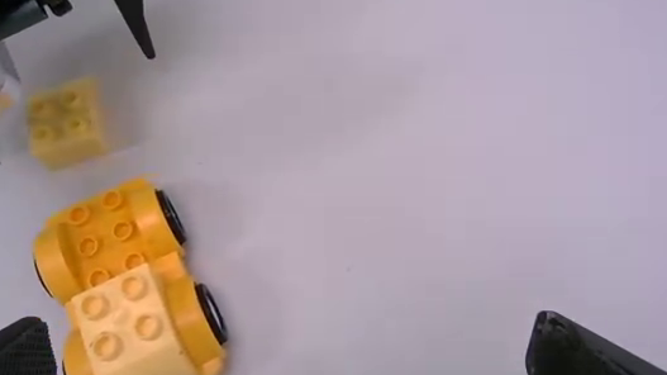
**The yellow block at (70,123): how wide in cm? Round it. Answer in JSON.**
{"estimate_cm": 4}

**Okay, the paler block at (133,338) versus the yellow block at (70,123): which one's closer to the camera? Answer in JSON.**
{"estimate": "paler block"}

